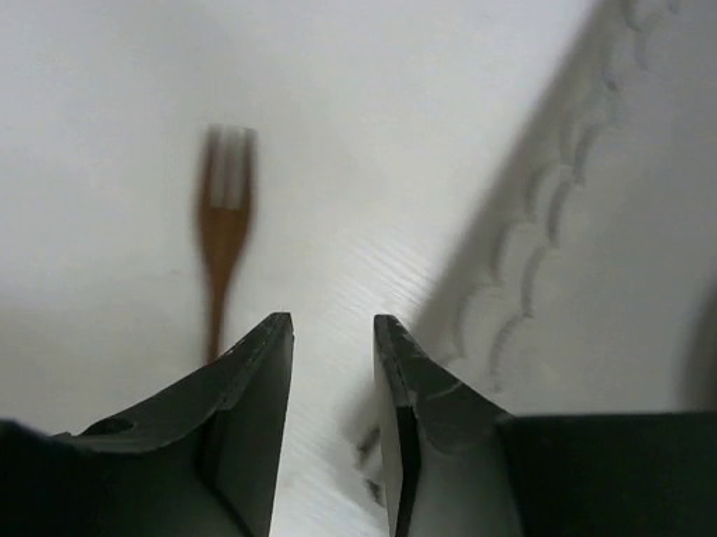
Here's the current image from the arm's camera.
### What depth does the camera see the point at (206, 18) at? Measure in inches.
9.3 inches

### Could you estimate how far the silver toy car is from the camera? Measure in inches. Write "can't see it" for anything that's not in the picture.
can't see it

### Where in the image can you see the wooden fork? Write "can't see it" for anything that's not in the picture.
(224, 235)

### How far is the point at (174, 79) from me, looking through this camera? Measure in inches.
9.1 inches

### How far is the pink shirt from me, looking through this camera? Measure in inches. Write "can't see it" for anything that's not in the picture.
can't see it

